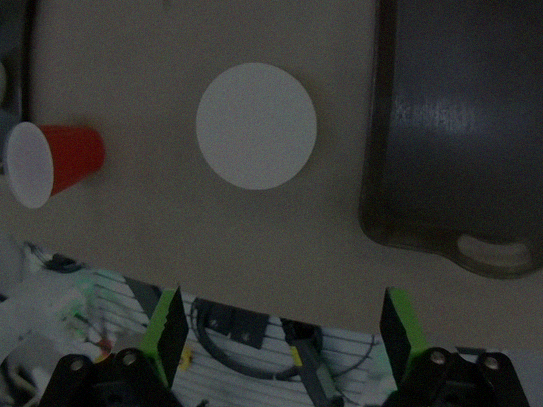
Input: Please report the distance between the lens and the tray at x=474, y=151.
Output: 30.0 cm
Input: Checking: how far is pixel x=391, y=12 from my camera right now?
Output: 28.7 cm
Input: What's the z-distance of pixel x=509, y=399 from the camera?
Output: 7.0 cm
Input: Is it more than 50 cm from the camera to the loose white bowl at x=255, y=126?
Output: no
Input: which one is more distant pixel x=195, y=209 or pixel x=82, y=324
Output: pixel x=82, y=324
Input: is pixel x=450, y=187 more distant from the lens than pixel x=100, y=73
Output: no
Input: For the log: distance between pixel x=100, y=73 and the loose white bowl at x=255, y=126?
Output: 24.9 cm
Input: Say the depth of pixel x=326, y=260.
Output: 38.0 cm
